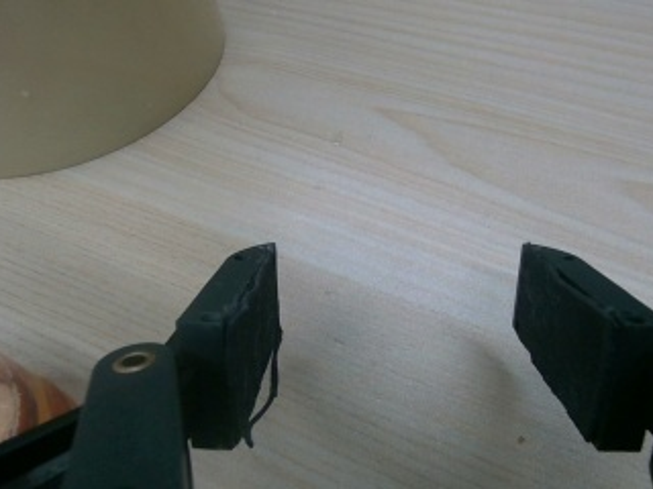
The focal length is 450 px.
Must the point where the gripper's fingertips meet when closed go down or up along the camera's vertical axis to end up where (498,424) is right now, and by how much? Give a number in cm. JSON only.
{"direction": "down", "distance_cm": 3.6}

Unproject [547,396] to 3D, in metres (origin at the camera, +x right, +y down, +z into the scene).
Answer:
(0.054, 0.037, 0.105)

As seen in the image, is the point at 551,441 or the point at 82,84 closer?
the point at 551,441

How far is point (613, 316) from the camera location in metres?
0.062

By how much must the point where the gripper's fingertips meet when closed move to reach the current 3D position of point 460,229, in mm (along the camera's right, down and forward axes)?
(24, -11, 21)

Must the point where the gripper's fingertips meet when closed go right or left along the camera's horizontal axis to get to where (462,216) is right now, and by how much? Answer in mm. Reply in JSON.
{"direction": "right", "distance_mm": 25}

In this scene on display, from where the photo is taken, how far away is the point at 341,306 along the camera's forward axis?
12.2 centimetres

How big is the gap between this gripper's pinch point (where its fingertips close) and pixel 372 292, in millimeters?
14

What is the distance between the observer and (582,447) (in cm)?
9.8

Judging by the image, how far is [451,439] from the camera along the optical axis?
0.101 m

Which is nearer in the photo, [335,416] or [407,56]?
[335,416]

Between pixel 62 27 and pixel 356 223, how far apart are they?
0.320 feet

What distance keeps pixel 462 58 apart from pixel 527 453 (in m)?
0.148

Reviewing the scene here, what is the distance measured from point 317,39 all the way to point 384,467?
0.166m

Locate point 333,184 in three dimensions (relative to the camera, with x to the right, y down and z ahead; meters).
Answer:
(0.003, -0.020, 0.145)

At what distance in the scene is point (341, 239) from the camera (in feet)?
0.438

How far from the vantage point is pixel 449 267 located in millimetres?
126

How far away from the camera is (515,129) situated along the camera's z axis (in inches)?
6.04

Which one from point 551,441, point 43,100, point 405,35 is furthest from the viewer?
point 405,35

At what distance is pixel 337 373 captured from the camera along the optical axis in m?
0.112

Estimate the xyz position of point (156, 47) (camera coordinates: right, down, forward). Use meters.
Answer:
(-0.056, -0.065, 0.149)

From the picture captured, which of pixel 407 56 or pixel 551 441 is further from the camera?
pixel 407 56

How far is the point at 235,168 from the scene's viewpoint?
152 millimetres

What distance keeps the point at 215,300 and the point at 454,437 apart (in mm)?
67

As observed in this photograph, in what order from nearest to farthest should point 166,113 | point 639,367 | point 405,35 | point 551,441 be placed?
point 639,367 → point 551,441 → point 166,113 → point 405,35

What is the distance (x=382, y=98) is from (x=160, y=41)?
7.9cm

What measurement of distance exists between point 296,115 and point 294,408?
10.4cm
